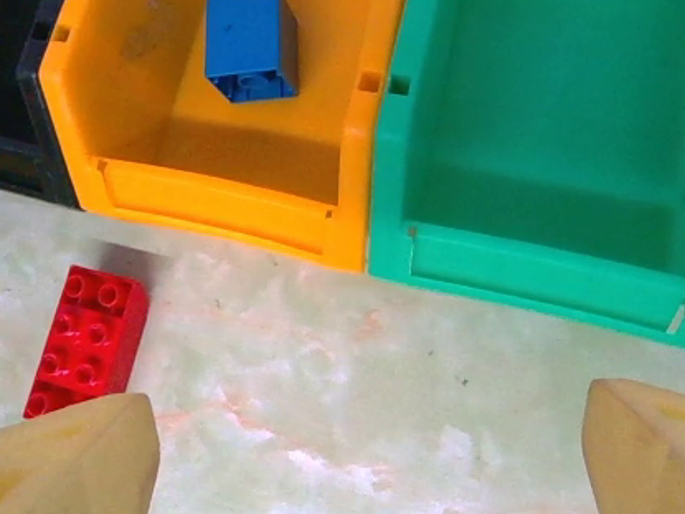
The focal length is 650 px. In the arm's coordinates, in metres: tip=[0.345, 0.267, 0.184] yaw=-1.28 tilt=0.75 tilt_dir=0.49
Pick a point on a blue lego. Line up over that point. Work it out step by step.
Blue lego: pixel (251, 43)
Where the gripper would land: (445, 379)
Offset right in the picture ~ -0.068 m
Offset up in the picture ~ 0.133 m
Picture right, in the arm's axes = (cos(yaw), sin(yaw)) = (cos(-1.28), sin(-1.28)) = (0.287, -0.958)
Picture up, in the arm's axes = (-sin(yaw), cos(yaw)) = (0.958, 0.287)
Move = offset right * picture right + offset up * picture up = -0.068 * (0.287, -0.958) + 0.133 * (0.958, 0.287) = (0.108, 0.103) m
Target = tip + move = (0.345, 0.267) + (0.108, 0.103) = (0.453, 0.370) m
Length of the move = sqrt(0.108**2 + 0.103**2) = 0.149 m
Lined up before moving (within 0.02 m)? 0.149 >= 0.02, so no
